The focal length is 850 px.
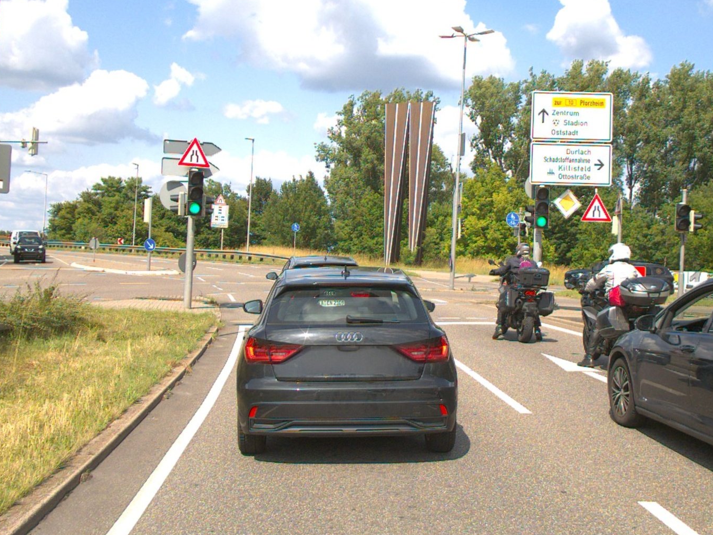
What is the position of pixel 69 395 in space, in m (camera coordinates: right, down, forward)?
(-2.70, 1.14, 8.02)

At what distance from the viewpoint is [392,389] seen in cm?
618

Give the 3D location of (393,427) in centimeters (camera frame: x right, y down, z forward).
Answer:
(26, 110, 615)

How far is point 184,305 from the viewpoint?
22603 millimetres

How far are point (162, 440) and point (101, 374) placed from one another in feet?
8.82

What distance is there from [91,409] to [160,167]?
48.9 feet

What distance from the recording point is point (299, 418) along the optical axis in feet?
20.1

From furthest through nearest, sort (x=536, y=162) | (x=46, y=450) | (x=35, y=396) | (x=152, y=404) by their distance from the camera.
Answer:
1. (x=536, y=162)
2. (x=152, y=404)
3. (x=35, y=396)
4. (x=46, y=450)

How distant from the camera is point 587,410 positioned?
28.3ft

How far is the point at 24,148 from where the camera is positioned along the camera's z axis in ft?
126

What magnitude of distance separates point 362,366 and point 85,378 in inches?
168

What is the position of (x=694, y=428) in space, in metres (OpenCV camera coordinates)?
(2.63, 1.19, 6.63)

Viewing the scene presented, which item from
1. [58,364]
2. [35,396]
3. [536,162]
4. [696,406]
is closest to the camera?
[696,406]

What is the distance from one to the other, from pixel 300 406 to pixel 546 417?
3089mm

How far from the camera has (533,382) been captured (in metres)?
10.4

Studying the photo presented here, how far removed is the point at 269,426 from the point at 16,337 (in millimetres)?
6269

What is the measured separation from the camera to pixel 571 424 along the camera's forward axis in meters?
7.85

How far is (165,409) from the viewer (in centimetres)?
850

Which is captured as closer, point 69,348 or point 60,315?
point 69,348

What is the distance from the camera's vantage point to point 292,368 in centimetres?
619

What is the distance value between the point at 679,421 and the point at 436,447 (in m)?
2.08

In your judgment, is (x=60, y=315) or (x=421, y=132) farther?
(x=421, y=132)

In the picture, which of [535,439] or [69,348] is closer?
[535,439]
